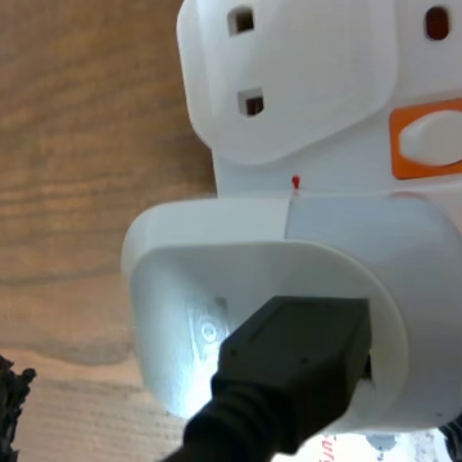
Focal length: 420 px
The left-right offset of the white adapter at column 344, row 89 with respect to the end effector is 2.9 centimeters right.
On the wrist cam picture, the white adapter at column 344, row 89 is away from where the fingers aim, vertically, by 6.2 centimeters up.
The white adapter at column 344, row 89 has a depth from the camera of 8.8 centimeters.
